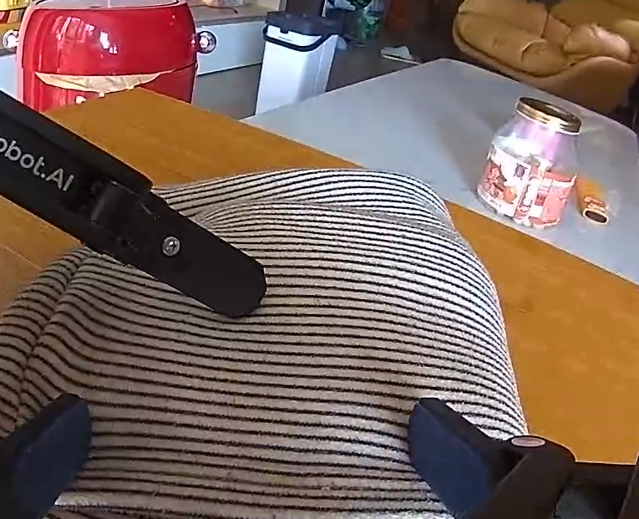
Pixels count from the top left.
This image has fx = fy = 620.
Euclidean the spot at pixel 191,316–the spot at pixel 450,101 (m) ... 1.16
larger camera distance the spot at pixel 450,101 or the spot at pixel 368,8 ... spot at pixel 368,8
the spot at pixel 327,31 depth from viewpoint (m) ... 1.88
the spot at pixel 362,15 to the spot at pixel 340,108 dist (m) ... 2.79
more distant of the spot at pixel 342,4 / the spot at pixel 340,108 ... spot at pixel 342,4
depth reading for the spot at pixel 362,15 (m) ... 3.54
